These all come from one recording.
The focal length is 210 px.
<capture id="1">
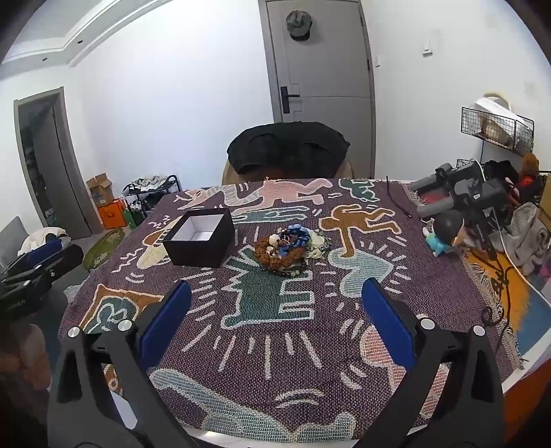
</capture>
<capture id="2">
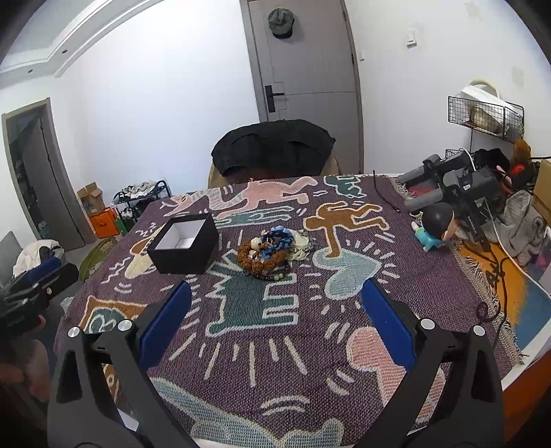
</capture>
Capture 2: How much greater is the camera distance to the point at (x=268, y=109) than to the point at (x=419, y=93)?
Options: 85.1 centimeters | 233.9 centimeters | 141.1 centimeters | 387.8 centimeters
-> 85.1 centimeters
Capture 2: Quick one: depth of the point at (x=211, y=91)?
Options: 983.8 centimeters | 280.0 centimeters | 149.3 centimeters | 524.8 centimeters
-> 149.3 centimeters
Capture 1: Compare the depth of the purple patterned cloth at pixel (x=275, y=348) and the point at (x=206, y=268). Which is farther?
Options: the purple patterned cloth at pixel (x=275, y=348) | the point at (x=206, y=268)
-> the point at (x=206, y=268)
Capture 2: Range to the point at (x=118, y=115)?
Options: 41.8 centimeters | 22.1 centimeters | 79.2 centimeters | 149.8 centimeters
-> 149.8 centimeters
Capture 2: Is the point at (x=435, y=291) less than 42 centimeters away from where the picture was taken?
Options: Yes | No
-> Yes
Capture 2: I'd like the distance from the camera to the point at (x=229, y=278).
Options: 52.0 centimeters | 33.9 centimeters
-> 33.9 centimeters
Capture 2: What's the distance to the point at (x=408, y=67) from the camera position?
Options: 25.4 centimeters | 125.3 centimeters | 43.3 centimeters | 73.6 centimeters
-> 73.6 centimeters
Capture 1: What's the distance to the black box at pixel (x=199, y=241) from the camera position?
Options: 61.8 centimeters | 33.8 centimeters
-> 33.8 centimeters
